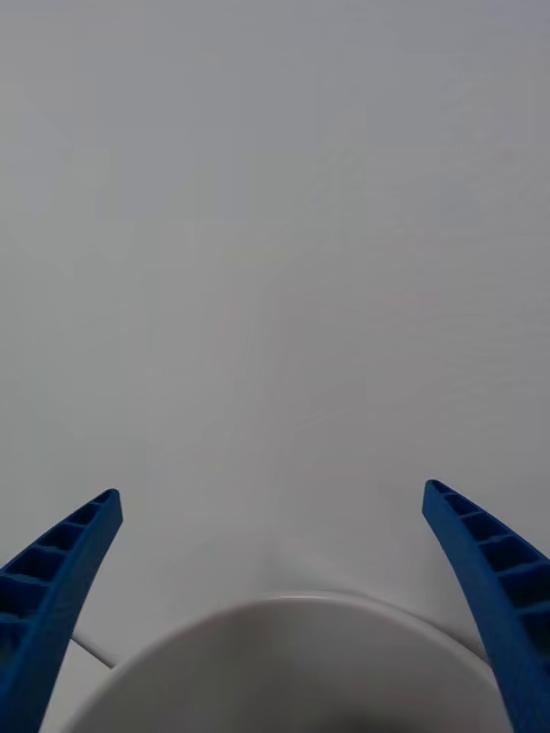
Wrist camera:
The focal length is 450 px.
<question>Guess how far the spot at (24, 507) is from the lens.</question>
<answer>34.2 cm</answer>
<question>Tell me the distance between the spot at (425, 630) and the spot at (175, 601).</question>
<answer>15.3 cm</answer>
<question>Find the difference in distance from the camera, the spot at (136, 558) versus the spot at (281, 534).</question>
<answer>6.2 cm</answer>
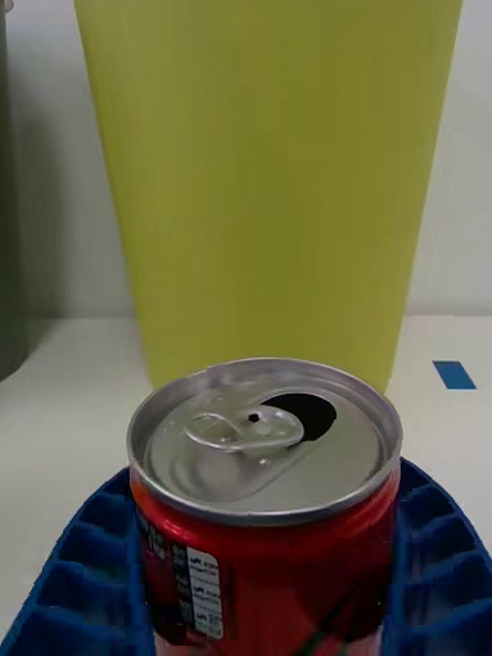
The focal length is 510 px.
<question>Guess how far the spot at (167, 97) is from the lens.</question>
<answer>19.9 cm</answer>
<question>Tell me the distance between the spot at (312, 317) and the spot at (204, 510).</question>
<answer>16.3 cm</answer>
